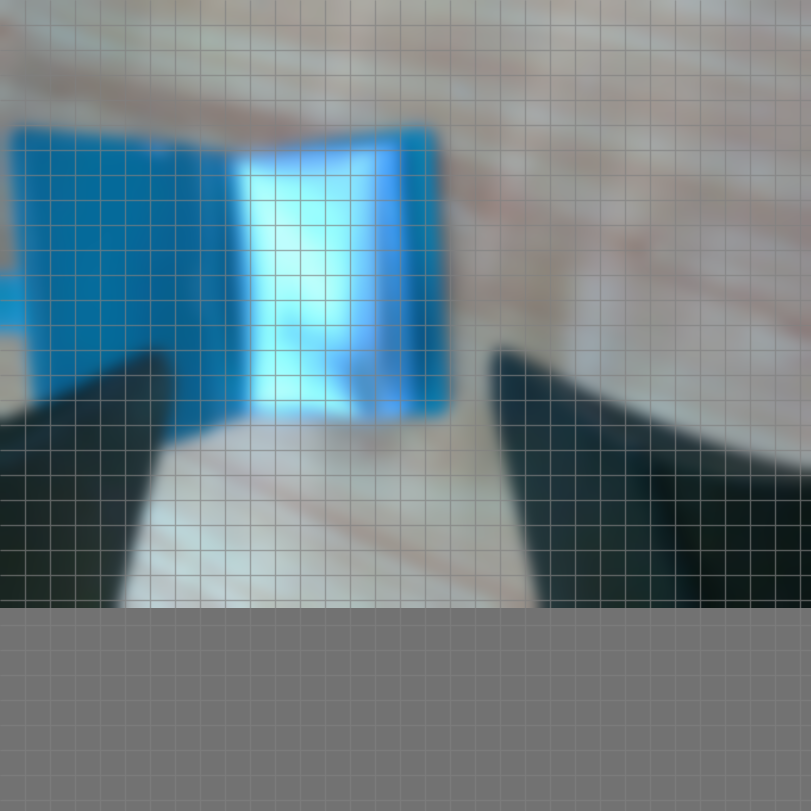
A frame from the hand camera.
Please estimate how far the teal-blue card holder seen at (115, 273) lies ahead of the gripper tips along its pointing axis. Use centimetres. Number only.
3
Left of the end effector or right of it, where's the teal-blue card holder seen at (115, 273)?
left
